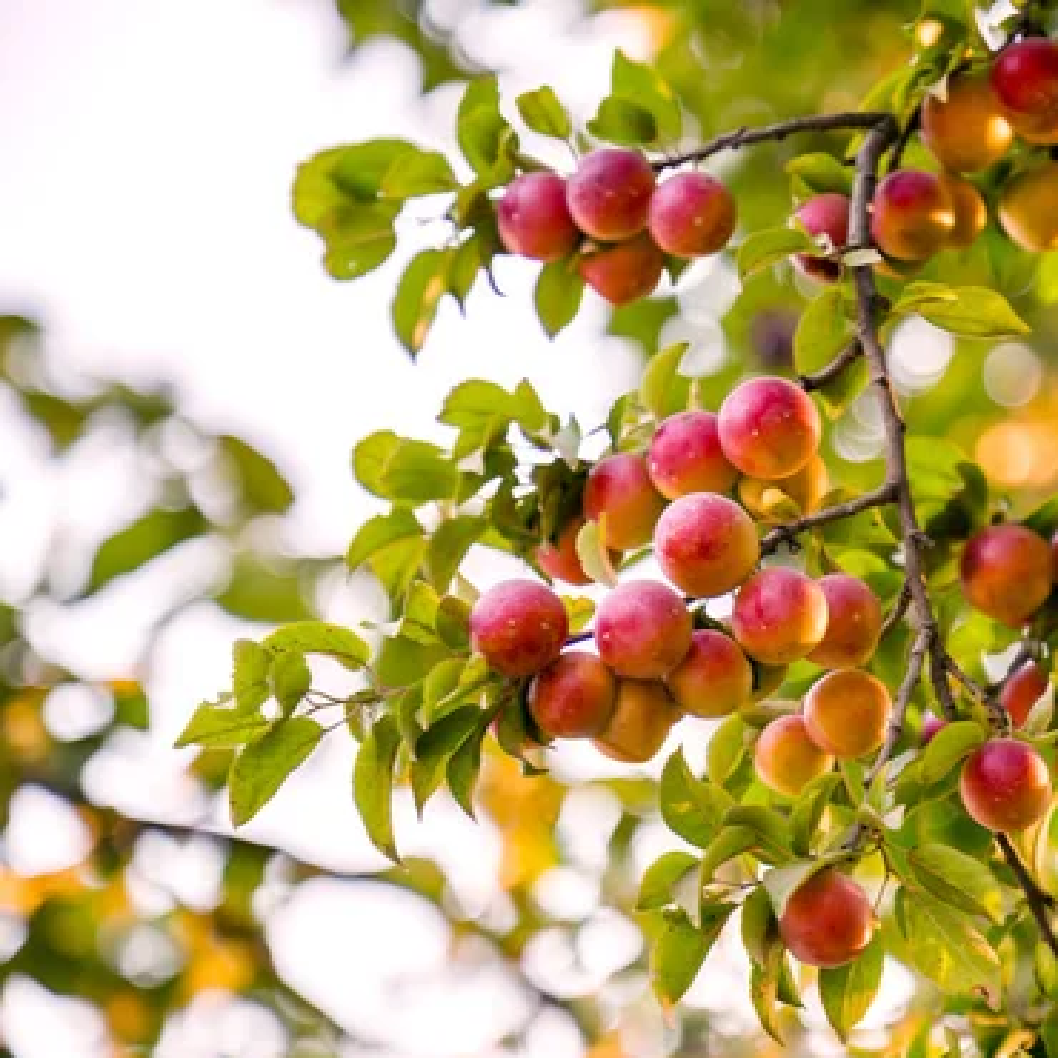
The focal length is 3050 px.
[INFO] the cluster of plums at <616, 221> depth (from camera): 93.9 cm
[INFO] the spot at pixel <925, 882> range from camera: 79.6 cm
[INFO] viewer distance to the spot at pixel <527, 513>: 88.1 cm
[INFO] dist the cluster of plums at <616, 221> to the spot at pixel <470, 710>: 18.9 cm
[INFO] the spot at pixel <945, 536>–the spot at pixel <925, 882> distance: 20.1 cm
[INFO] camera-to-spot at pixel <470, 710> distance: 82.3 cm
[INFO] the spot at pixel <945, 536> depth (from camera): 97.5 cm
